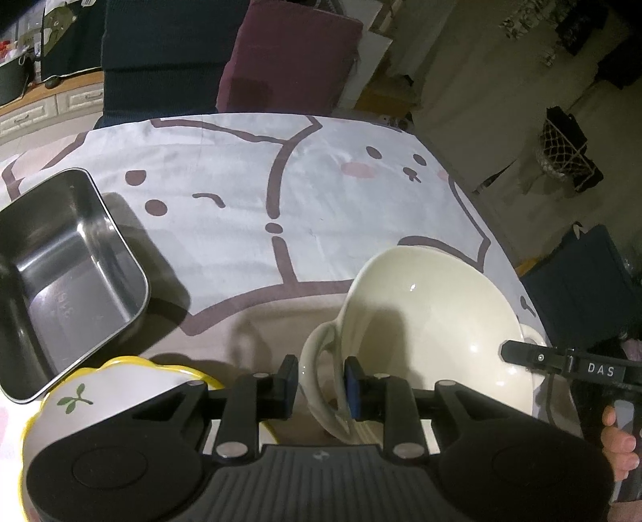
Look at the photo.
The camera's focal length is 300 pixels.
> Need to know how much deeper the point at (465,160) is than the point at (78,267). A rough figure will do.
76in
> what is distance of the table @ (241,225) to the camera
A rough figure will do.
9in
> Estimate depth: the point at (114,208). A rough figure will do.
7in
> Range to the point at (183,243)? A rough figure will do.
8in
